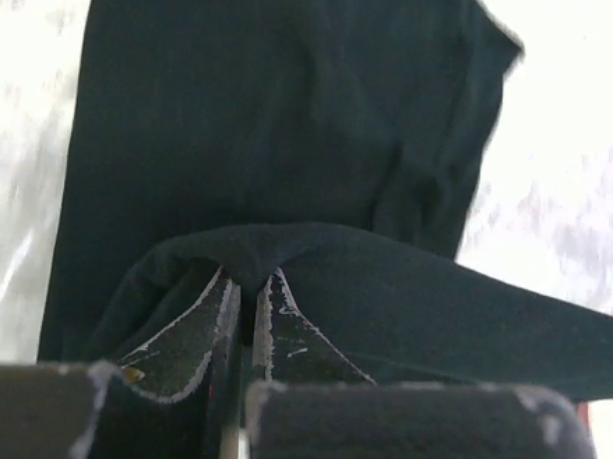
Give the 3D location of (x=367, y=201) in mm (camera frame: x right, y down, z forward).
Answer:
(38, -18, 346)

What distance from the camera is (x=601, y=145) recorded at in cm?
49.1

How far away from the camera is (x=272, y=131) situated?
0.988 feet

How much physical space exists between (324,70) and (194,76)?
76mm

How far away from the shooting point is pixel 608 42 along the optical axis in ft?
1.54

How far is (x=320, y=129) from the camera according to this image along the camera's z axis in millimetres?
313

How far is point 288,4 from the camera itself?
0.29m

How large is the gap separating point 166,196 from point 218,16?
9.5 centimetres

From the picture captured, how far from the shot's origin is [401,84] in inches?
13.41

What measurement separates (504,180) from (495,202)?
0.063 feet

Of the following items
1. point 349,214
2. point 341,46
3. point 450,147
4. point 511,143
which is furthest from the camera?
point 511,143

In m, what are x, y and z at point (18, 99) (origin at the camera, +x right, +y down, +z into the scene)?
(-0.127, -0.057, 0.231)

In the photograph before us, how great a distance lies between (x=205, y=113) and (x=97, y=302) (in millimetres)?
109

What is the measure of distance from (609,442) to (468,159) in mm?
308

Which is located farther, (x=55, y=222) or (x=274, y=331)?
(x=55, y=222)

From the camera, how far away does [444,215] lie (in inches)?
15.17

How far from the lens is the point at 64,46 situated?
237 mm

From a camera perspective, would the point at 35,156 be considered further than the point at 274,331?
Yes

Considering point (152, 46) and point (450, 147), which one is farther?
point (450, 147)

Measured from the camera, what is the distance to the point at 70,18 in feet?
0.78

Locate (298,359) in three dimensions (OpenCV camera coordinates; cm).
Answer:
(-0.1, 2.0, 8.4)

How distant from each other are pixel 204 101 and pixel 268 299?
188 millimetres

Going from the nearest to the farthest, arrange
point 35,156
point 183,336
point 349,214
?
point 183,336, point 35,156, point 349,214
